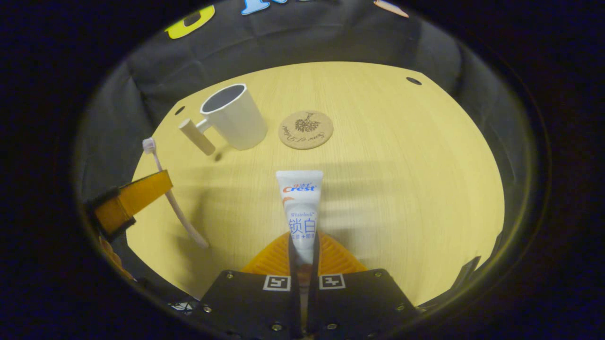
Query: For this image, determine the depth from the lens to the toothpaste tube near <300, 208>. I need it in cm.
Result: 13.4cm
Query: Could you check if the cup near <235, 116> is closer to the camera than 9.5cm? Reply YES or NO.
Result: NO
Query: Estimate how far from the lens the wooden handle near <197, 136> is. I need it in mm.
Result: 186mm
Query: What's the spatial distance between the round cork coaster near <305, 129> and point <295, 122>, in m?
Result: 0.029m
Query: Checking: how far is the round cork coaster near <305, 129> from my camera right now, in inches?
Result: 9.7in
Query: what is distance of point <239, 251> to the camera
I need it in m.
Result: 0.174m
